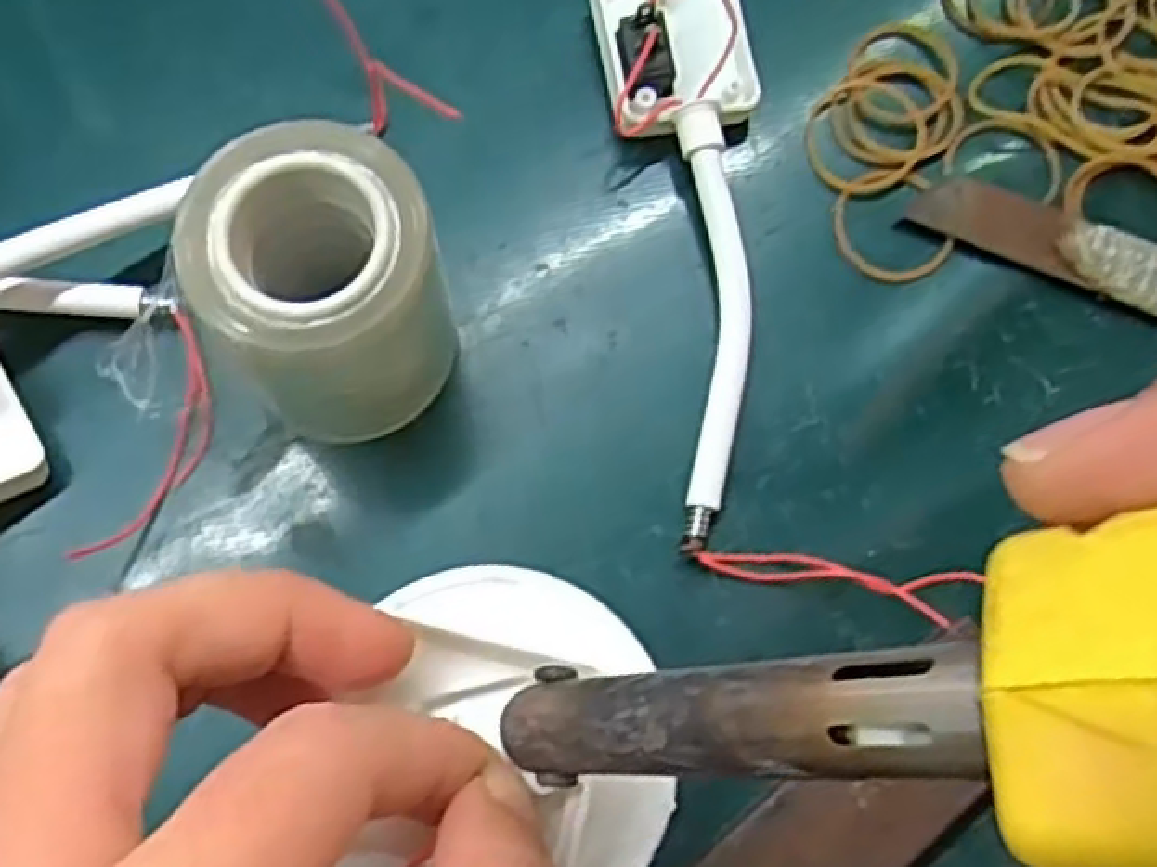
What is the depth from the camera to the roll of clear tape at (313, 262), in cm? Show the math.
Edges: (313, 118), (313, 441)
Actual span across the view ≈ 7.3 cm
Span in pixels = 441 - 118 = 323 px
Focal length ≈ 1160 px
Depth = focal length * actual span / span in pixels = 1160 * 7.3 / 323 = 26.2 cm
